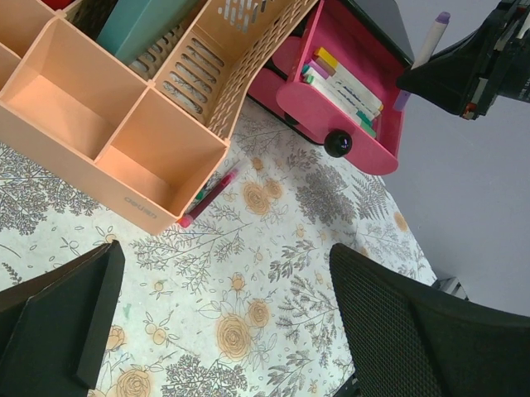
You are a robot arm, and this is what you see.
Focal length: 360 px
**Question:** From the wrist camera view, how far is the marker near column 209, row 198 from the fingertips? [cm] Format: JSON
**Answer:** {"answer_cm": 23.8}

